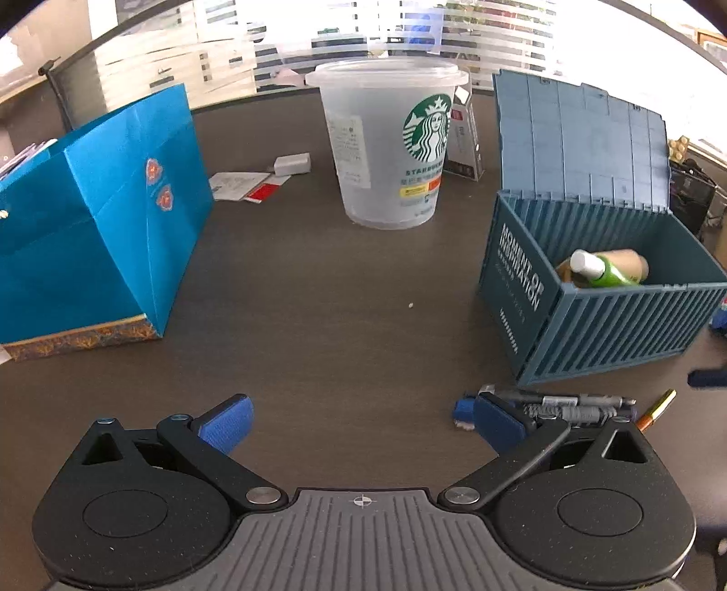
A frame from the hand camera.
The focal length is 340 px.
[INFO] distance camera to the spot at column 509, row 247: 22.5 cm
[INFO] distance the spot at column 509, row 247 to the spot at column 327, row 254: 18.3 cm
[INFO] the spot at column 417, row 222 depth (from camera): 36.6 cm
